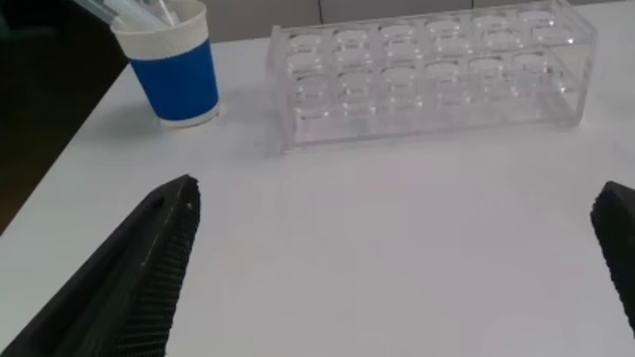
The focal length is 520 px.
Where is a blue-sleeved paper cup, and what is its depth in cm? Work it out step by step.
Pixel: (170, 53)
Edges: (163, 30), (197, 123)
Span in the image = sqrt((197 - 163)**2 + (123 - 30)**2) = 99 px
Real span ~ 8.6 cm
Depth = focal length * real span / span in the image = 520 * 8.6 / 99 = 45.2 cm
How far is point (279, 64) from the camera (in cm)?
38.3
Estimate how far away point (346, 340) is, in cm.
27.5
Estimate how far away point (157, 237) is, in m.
0.095
